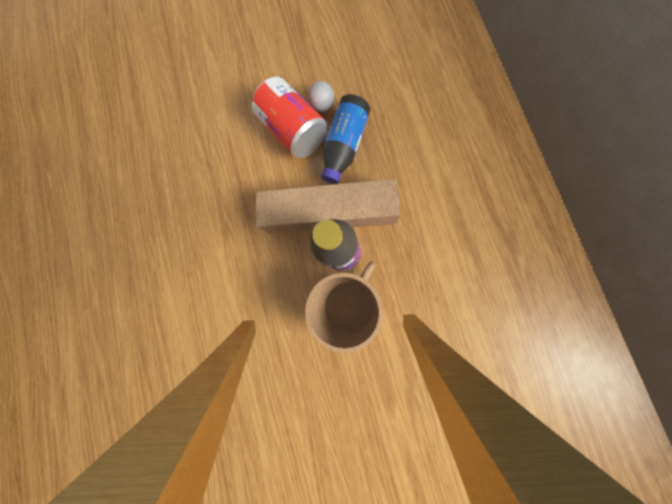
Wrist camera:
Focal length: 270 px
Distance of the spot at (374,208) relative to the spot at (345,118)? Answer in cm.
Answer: 15
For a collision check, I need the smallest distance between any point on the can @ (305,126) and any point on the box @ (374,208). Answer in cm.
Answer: 6
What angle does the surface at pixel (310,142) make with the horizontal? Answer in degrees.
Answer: 90
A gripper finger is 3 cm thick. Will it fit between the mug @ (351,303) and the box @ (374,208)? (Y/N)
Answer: Y
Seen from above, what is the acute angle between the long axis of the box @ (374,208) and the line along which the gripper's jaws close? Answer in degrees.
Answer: 1
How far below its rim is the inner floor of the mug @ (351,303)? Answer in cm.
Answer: 9
